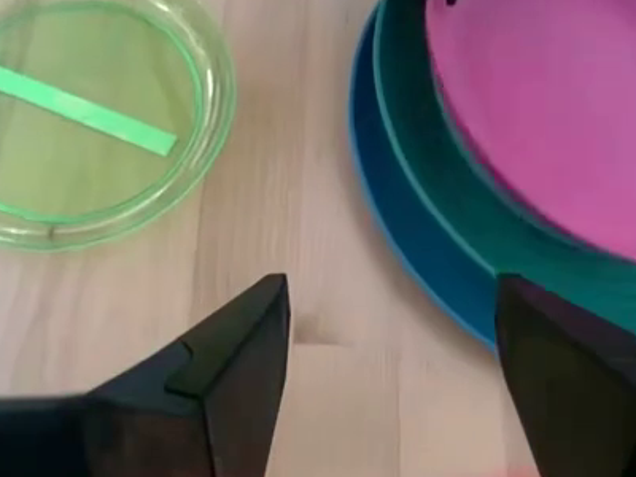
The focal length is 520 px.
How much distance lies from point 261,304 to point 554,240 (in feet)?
0.600

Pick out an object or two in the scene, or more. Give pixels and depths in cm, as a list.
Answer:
- blue plate (406,261): 22.7 cm
- lime plate (56,102): 25.5 cm

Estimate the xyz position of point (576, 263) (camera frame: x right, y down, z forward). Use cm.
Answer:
(11.8, 1.1, 23.1)

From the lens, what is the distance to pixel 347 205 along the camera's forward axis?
0.249 m

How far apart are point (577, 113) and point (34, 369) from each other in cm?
26.4

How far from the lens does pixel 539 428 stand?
87 mm

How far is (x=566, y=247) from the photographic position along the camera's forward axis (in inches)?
9.09

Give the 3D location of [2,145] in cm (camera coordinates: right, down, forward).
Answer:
(-14.8, -4.4, 24.8)

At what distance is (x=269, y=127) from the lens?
25.8cm

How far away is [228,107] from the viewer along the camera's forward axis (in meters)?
0.259

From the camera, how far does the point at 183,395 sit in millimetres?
62

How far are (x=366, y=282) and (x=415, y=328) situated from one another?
0.031 meters

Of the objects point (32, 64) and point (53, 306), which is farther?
point (32, 64)

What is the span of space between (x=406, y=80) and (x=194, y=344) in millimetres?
195

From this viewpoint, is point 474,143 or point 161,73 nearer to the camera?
point 474,143

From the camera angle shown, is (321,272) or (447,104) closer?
(447,104)

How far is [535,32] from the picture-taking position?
239mm

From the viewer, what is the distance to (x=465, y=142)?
0.695 feet
